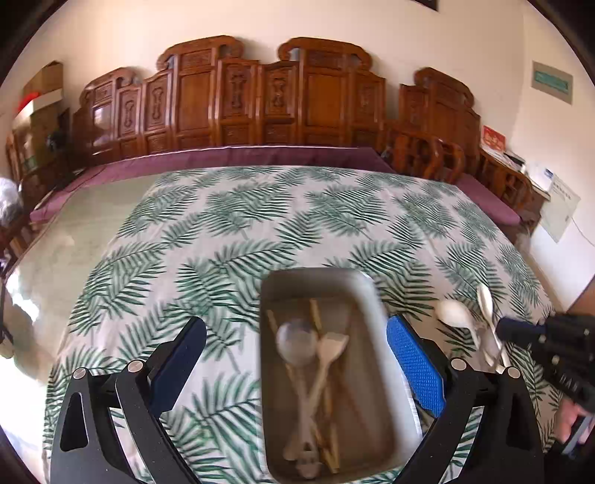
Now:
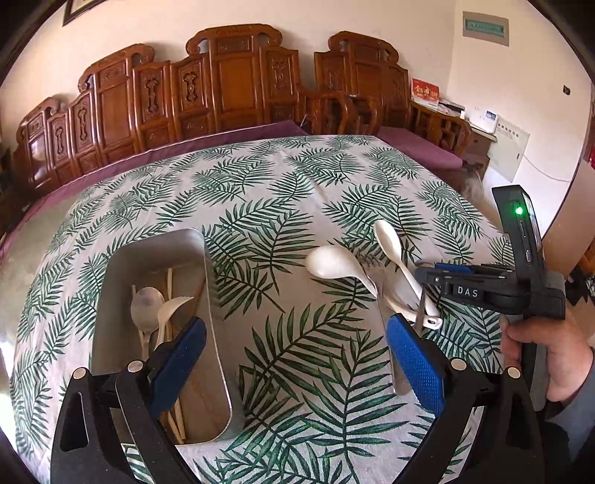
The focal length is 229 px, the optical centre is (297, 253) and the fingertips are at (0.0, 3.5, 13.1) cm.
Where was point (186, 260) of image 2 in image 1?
[330, 295]
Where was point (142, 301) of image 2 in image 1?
[299, 335]
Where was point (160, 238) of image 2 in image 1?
[318, 271]
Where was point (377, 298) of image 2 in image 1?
[478, 349]
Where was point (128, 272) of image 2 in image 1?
[267, 296]
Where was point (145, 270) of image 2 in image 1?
[286, 297]
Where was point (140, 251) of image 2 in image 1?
[291, 278]
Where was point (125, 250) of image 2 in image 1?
[278, 274]
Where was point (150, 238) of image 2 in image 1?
[301, 266]
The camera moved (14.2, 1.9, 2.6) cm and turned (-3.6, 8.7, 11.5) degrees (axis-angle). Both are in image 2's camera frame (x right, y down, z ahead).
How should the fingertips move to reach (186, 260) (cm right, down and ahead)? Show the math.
In image 1: (330, 295)
Lens distortion: too large to triangulate
Depth by eye ≈ 25.1 cm
Right of the camera ≈ -13.2 cm
Down from the camera ≈ 0.8 cm
From the fingertips = (right, down, depth) - fingertips = (-13.2, 0.8, 25.1) - (0.0, 3.5, 13.1) = (-13.2, -2.7, 12.0) cm
Would closing now pinch that exact spot? no
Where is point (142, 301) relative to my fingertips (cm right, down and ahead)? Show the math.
In image 1: (299, 335)
Lens distortion: too large to triangulate
Depth by eye ≈ 19.8 cm
Right of the camera ≈ -16.3 cm
Down from the camera ≈ 5.1 cm
From the fingertips = (right, down, depth) - fingertips = (-16.3, 5.1, 19.8) - (0.0, 3.5, 13.1) = (-16.3, 1.6, 6.7) cm
Would closing now pinch that exact spot? no
